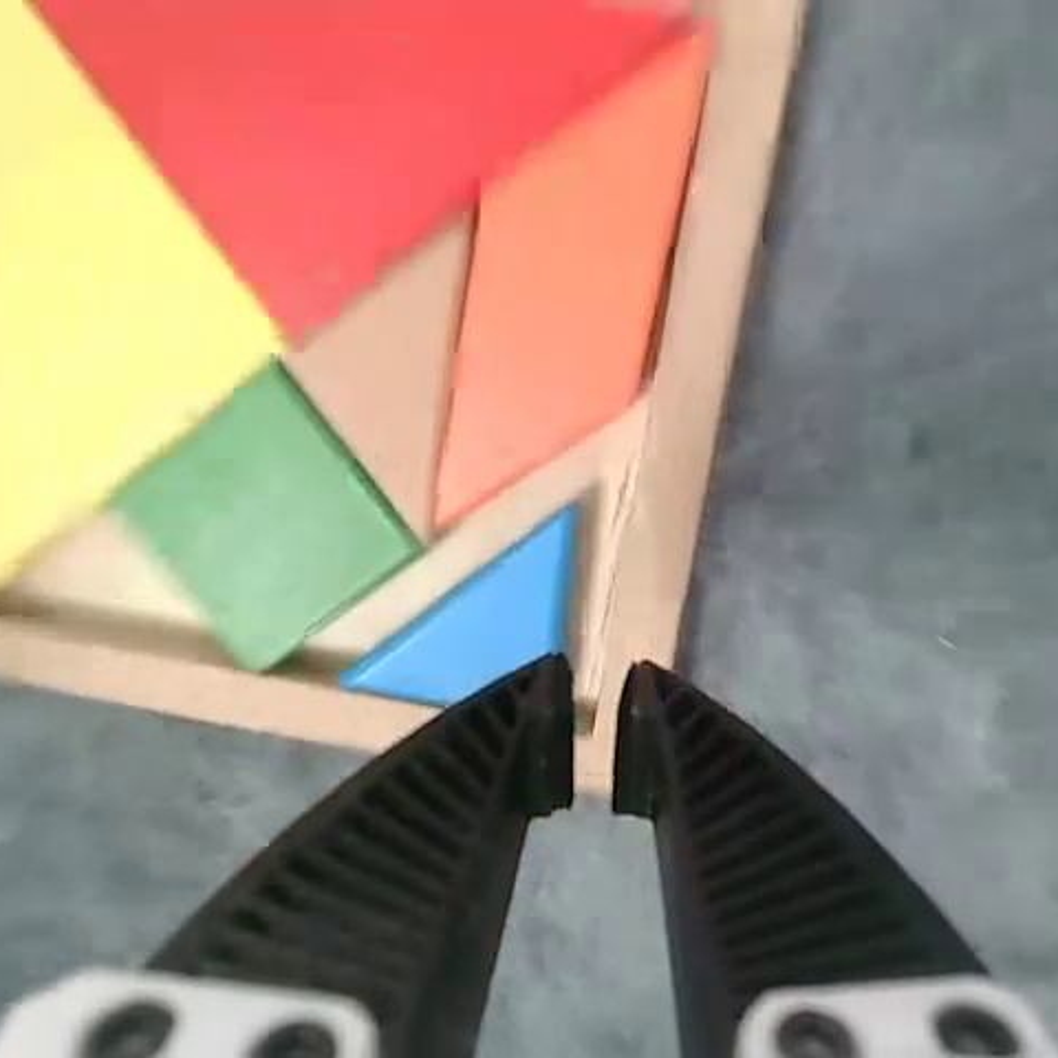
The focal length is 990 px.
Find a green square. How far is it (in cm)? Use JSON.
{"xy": [258, 519], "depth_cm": 15.3}
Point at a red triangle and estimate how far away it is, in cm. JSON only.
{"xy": [338, 113], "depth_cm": 13.7}
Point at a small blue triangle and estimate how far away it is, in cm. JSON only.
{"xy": [492, 629], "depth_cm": 15.4}
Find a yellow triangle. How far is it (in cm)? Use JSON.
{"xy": [71, 331], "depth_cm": 15.0}
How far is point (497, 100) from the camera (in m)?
0.134
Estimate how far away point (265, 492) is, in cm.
15.1
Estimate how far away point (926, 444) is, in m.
0.146
